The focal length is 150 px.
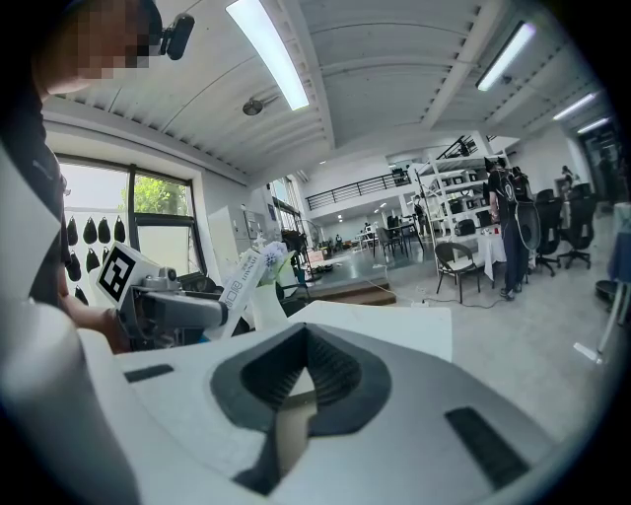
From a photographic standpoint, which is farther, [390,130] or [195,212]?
[390,130]

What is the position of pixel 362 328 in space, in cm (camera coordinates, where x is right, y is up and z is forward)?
(19.7, -29.1, 50.6)

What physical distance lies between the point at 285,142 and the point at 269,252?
2647 mm

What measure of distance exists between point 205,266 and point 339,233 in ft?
12.393

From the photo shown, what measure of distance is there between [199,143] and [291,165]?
5.288 feet

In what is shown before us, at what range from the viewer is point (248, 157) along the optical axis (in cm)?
227.7

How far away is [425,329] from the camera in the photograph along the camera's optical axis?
0.370m

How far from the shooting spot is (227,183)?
7.681 ft

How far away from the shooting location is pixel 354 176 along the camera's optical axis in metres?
4.336

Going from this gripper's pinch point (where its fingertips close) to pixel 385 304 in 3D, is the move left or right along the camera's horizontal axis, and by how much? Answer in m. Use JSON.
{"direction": "right", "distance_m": 1.095}

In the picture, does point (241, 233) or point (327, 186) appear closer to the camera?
point (241, 233)

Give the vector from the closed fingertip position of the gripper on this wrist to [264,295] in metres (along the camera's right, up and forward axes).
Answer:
(-0.096, -0.047, 0.218)

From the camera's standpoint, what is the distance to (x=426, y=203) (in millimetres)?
2195

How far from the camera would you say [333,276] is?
3249mm

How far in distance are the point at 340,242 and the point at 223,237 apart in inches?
139.75

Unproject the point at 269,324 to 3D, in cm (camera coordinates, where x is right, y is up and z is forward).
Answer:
(-9.4, -17.2, 32.2)

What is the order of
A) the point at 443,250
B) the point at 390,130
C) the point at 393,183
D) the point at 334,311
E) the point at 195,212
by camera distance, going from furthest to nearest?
the point at 393,183 → the point at 390,130 → the point at 195,212 → the point at 443,250 → the point at 334,311

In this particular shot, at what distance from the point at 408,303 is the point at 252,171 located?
3591mm

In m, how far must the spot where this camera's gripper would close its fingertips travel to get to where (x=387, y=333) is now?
0.476

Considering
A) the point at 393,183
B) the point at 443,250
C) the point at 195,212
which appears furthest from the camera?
the point at 393,183

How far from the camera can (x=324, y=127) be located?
1.813 m

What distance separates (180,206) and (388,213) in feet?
17.191

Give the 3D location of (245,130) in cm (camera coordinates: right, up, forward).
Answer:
(-89.2, 169.2, 165.5)

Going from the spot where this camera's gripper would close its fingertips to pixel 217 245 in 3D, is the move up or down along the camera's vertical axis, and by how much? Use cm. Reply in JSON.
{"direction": "up", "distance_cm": 13.7}

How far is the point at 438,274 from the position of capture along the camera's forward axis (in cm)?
216.1

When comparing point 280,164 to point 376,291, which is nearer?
point 376,291

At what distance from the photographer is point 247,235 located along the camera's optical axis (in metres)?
1.984
